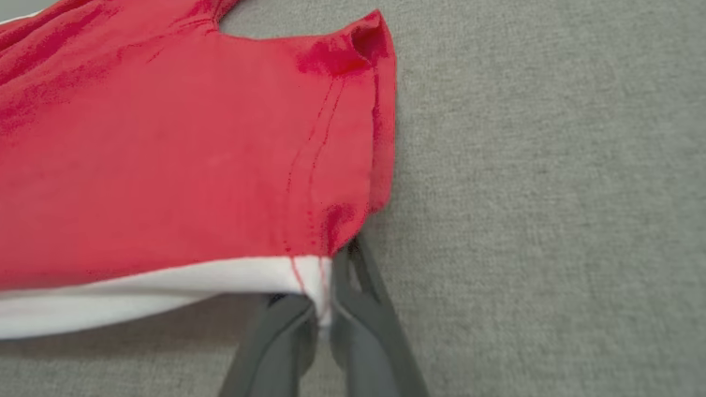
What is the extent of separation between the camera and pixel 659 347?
0.11 m

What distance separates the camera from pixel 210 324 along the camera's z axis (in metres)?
0.14

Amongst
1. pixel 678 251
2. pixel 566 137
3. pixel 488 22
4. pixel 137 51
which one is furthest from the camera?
pixel 137 51

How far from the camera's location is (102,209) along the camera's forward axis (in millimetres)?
165

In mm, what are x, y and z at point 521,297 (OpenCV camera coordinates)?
(43, 25, 121)

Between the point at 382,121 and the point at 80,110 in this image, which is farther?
the point at 80,110

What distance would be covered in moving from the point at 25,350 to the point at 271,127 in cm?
11.4

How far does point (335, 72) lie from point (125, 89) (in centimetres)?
10.7

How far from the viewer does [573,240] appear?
127 millimetres

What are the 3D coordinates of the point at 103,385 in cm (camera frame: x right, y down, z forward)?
(-7.5, 5.6, 13.3)

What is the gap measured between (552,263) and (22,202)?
19.4 cm

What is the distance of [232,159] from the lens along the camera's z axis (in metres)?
0.16

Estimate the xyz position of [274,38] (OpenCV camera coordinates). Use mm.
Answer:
(-36, -74, 211)

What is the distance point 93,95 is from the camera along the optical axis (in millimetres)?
220

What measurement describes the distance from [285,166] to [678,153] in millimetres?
115

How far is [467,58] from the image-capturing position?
0.18 metres

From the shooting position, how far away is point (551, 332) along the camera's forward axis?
0.11m

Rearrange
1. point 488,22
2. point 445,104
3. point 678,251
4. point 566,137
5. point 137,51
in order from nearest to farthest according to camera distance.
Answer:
point 678,251 → point 566,137 → point 445,104 → point 488,22 → point 137,51

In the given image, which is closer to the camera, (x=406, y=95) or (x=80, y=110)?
(x=406, y=95)

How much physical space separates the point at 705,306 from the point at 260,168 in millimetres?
126

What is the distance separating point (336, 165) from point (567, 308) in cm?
7.4

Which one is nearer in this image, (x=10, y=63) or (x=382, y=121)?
(x=382, y=121)

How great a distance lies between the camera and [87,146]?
194 millimetres
